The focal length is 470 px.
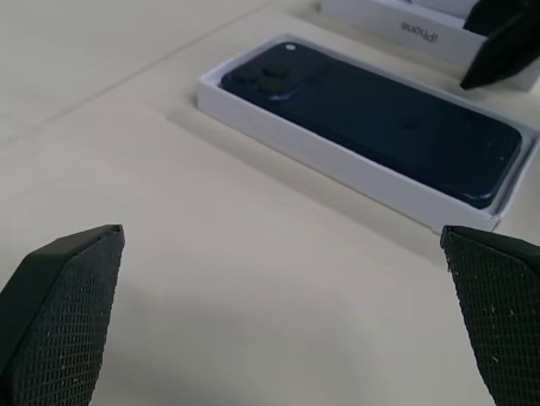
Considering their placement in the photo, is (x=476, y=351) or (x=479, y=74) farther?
(x=479, y=74)

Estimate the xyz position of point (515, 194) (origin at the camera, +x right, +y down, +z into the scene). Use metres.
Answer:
(0.117, -0.004, 0.232)

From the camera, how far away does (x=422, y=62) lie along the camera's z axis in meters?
0.366

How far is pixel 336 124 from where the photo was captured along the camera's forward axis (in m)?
0.249

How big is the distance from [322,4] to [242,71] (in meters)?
0.175

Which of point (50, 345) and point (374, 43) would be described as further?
point (374, 43)

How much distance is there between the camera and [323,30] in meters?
0.394

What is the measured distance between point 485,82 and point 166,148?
0.213 meters

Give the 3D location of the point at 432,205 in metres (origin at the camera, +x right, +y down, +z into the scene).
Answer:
(0.076, 0.001, 0.227)

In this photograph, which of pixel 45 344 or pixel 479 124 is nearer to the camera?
pixel 45 344

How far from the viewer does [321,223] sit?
231 millimetres

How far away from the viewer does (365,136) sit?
243 mm

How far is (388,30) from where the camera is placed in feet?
1.267

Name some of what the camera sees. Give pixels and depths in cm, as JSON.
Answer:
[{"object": "lid", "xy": [398, 13], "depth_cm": 37.0}, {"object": "white box", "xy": [331, 154], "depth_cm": 24.3}]

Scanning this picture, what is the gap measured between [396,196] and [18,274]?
19.3 centimetres

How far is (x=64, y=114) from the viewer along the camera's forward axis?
27.6 centimetres

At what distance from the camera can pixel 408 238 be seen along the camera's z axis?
0.754 ft

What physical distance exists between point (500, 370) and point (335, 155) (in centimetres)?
16.8
